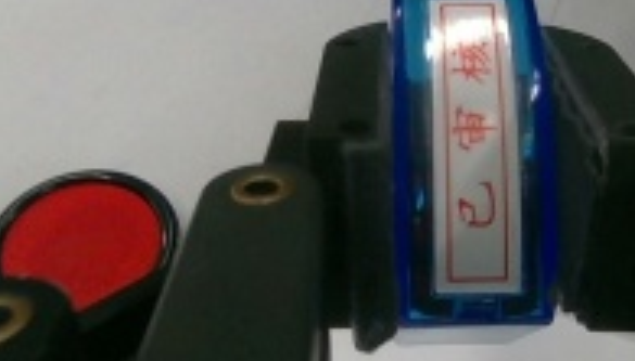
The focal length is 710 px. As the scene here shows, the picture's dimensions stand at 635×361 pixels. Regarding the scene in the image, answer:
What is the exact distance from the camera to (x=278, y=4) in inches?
14.75

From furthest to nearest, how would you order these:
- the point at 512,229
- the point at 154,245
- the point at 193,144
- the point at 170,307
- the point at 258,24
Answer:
1. the point at 258,24
2. the point at 193,144
3. the point at 154,245
4. the point at 512,229
5. the point at 170,307

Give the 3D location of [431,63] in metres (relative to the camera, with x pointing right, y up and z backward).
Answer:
(0.017, 0.017, -0.101)

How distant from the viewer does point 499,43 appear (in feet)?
0.329

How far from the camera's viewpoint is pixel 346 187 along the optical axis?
0.086 meters

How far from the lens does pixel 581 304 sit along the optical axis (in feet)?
0.297

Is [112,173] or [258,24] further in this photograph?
[258,24]

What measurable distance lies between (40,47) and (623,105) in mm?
313

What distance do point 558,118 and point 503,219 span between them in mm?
16

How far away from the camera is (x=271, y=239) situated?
0.073 m

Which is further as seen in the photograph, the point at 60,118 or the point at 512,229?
the point at 60,118

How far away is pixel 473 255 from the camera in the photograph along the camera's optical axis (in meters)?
0.097

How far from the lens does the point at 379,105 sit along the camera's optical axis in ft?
0.300

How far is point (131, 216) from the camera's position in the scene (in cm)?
27.9

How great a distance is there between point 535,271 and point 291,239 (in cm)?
4.2

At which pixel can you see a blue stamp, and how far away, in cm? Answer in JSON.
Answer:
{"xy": [470, 160], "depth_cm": 9.7}

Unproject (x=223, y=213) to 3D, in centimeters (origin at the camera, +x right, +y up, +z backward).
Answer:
(-1.0, -0.3, -7.8)
